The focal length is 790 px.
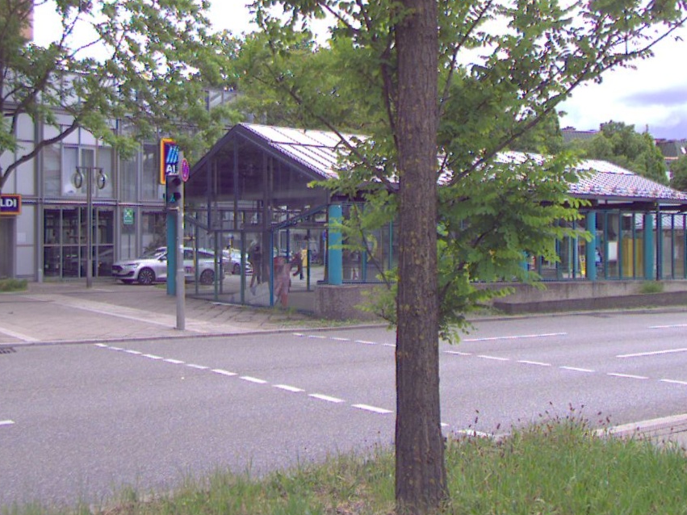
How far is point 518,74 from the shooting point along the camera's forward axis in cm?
410

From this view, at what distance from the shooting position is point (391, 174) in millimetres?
3379

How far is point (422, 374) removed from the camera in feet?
31.2

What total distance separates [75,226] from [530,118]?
1154 inches

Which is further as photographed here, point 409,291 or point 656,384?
point 656,384

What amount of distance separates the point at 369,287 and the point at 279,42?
3.83 ft

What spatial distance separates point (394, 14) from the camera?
10.7 ft

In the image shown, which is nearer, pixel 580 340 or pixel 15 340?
pixel 15 340

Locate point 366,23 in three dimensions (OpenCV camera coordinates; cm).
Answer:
(9, -94, 334)

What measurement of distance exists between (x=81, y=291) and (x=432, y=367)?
1433 cm

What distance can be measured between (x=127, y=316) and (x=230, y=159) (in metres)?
5.76

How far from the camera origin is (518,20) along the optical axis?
4.23m

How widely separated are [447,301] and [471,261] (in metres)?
0.25

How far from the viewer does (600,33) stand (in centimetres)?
325

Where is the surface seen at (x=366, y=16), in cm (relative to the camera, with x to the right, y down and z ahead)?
(10, -98, 335)

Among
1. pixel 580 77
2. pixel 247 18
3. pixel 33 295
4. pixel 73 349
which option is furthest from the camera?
pixel 33 295

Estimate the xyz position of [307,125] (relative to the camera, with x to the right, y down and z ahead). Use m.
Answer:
(-0.17, -0.58, 3.65)

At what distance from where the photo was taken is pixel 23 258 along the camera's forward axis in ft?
95.1

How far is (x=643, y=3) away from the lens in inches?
132

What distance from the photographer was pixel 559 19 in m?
4.01

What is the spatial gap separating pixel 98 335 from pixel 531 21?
10872mm

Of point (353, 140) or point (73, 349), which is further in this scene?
point (73, 349)

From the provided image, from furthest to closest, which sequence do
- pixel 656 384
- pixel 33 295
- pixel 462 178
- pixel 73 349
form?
pixel 33 295 → pixel 73 349 → pixel 656 384 → pixel 462 178
